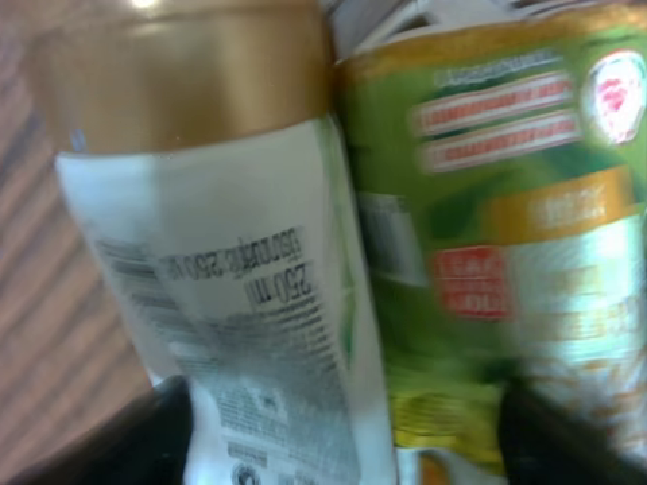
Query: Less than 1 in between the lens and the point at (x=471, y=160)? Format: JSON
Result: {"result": false}
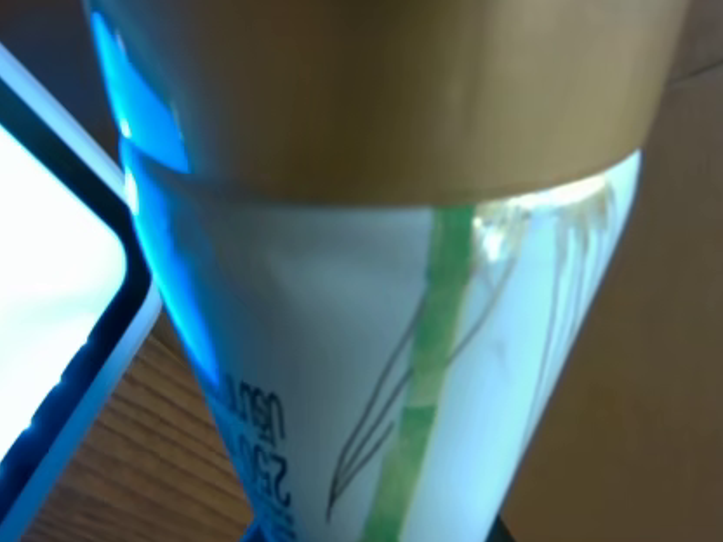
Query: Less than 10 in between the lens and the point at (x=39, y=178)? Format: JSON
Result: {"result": true}
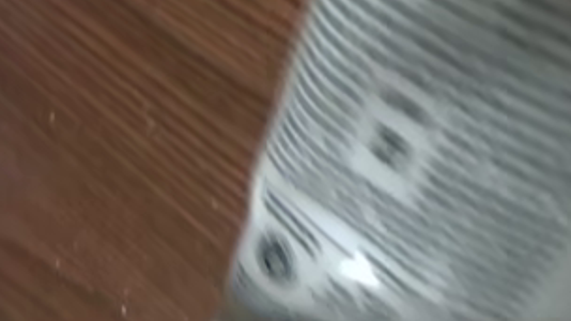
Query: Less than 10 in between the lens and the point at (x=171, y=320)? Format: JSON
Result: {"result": true}
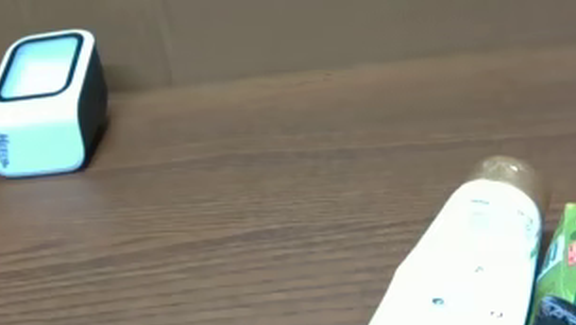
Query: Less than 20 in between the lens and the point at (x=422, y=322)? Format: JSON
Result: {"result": true}
